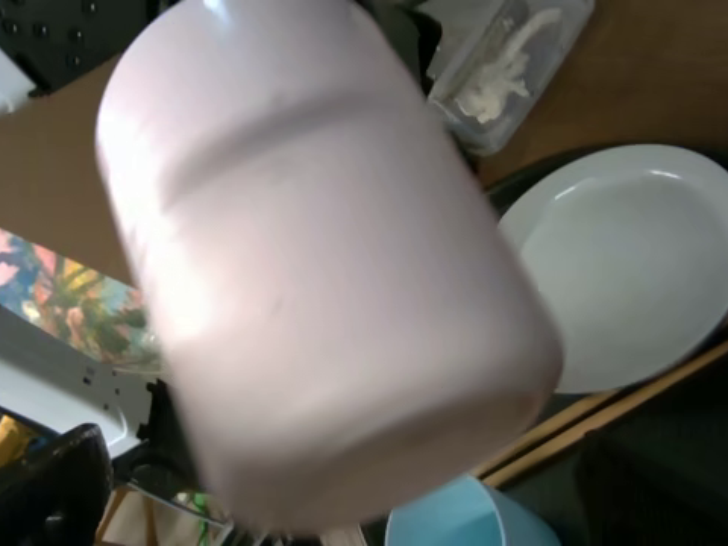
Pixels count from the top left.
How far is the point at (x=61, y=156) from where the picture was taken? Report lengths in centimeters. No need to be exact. 77 cm.
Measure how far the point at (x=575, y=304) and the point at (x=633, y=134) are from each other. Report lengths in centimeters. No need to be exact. 15 cm.
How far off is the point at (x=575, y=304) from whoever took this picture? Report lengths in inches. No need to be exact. 14 in.
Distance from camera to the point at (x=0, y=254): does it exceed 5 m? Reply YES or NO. NO.
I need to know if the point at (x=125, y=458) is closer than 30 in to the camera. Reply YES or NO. YES.
